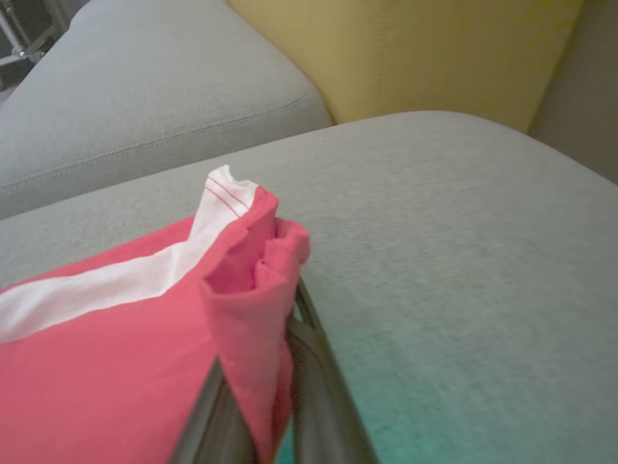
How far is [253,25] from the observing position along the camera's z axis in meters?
0.78

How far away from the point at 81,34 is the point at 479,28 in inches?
36.16

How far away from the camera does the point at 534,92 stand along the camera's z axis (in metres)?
0.49

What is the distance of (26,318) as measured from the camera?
13.6cm

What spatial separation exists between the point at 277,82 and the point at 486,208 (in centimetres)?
36.4

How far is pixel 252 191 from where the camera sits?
14.1 cm

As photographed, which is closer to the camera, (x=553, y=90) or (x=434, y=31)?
(x=434, y=31)

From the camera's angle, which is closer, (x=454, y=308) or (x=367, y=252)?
(x=454, y=308)

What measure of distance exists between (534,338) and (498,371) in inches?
1.04

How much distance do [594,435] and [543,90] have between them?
1.705 ft

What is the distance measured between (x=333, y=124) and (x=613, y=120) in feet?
1.19

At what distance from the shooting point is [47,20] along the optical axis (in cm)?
222.1

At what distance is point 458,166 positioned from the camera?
0.26 m

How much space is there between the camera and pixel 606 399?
129 millimetres

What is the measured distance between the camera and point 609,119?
1.488 ft

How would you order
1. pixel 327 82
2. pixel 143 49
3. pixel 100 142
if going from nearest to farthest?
pixel 100 142, pixel 327 82, pixel 143 49

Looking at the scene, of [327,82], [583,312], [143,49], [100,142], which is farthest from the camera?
[143,49]

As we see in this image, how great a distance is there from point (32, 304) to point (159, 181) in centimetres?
14.5

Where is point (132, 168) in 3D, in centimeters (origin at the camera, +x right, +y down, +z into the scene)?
(-22.8, -8.3, 39.7)

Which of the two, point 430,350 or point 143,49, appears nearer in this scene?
point 430,350

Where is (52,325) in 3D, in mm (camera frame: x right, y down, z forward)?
(-126, 46, 138)

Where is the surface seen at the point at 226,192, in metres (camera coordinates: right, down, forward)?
(-0.039, -0.019, 0.148)

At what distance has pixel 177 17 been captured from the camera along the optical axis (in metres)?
0.76
